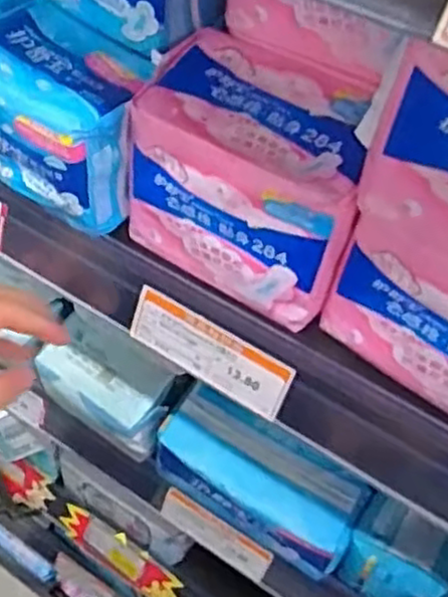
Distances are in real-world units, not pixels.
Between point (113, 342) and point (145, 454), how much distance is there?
9.7cm

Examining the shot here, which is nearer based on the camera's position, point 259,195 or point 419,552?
point 259,195

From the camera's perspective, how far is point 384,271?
1.155 feet

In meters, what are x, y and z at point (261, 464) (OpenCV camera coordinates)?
(0.027, 0.124, 0.566)

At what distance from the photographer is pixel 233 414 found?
0.58 m

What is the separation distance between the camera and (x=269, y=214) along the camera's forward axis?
35.7cm

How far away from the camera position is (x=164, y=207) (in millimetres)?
400

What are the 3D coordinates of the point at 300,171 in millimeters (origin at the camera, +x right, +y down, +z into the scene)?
(36, -60, 344)

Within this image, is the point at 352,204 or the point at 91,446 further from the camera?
the point at 91,446

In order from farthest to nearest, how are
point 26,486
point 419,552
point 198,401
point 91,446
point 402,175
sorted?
point 26,486 → point 91,446 → point 198,401 → point 419,552 → point 402,175

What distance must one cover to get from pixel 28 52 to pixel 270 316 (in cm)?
19.7

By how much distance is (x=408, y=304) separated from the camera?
1.181 ft

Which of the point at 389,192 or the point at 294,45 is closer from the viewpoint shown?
the point at 389,192

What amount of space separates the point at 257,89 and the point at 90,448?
0.40m

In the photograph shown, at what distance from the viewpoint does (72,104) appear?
353mm

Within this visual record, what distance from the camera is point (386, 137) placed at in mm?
296

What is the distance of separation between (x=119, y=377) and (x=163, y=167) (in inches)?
9.72

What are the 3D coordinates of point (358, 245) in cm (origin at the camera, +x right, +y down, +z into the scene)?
(6.3, -2.5, 35.2)

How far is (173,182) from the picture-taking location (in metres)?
0.38

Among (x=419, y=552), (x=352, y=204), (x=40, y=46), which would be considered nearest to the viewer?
(x=352, y=204)

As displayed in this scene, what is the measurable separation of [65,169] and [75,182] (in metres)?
0.01

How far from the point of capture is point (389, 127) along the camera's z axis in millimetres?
291

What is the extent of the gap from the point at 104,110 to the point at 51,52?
0.181 feet
